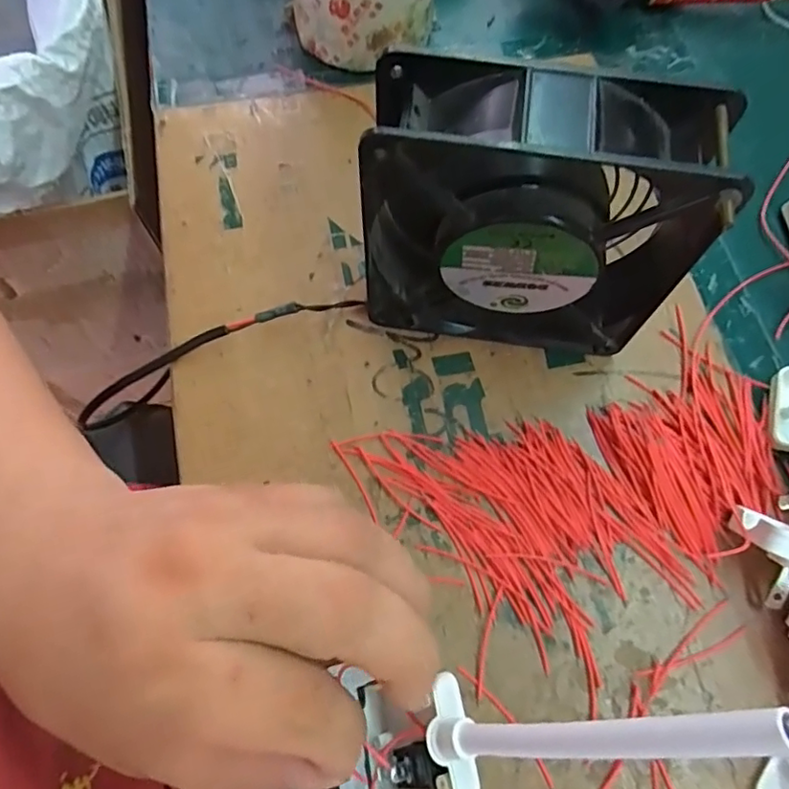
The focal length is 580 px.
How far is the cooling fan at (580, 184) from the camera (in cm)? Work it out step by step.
Endpoints: (359, 191), (751, 191)
Actual span ≈ 15.6 cm
Span in the image = 751 - 359 = 392 px
Depth = focal length · actual span / span in the image = 580 · 15.6 / 392 = 23.1 cm
